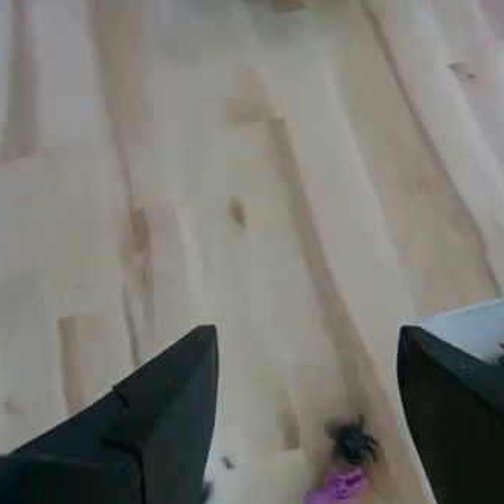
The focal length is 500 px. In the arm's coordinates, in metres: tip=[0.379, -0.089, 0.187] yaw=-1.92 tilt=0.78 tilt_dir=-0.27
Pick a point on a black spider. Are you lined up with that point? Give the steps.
Black spider: at (355, 443)
Spot straight below the gripper: (314, 437)
Gap right in the picture ≈ 0.023 m
Gap up in the picture ≈ -0.004 m
Picture right, in the arm's axes = (cos(yaw), sin(yaw)) = (cos(-1.92), sin(-1.92)) = (-0.342, -0.940)
Picture up, in the arm's axes = (-sin(yaw), cos(yaw)) = (0.940, -0.342)
Move = gap right * picture right + gap up * picture up = 0.023 * (-0.342, -0.940) + (-0.004) * (0.940, -0.342) = (-0.012, -0.020) m
Target = tip + move = (0.379, -0.089) + (-0.012, -0.020) = (0.367, -0.109) m
Distance to move = sqrt((-0.012)^2 + (-0.020)^2) = 0.023 m
Lined up (within 0.02 m)? 0.023 >= 0.02, so no
